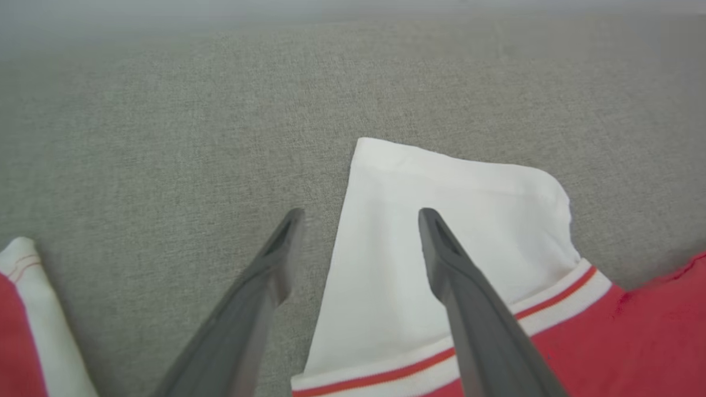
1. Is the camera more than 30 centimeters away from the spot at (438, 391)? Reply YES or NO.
NO
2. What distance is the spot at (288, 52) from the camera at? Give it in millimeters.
Somewhere near 182 millimeters.
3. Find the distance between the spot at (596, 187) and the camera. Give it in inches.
Approximately 6.5 inches.
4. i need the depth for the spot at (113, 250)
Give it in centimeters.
Around 13.1 centimeters.
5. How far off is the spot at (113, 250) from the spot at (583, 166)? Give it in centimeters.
Somewhere around 25.9 centimeters.
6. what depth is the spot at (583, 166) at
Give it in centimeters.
16.9 centimeters.
